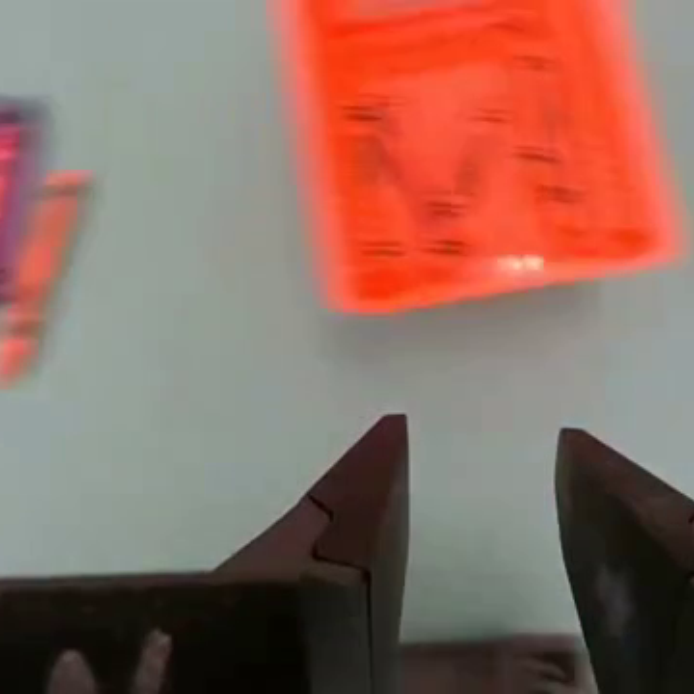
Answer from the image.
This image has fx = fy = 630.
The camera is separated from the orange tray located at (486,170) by 24.7 cm.
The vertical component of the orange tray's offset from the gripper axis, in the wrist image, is 3.5 cm up.
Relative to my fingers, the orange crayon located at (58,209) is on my left.
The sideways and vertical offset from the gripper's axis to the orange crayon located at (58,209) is 16.1 cm left and 2.0 cm up.
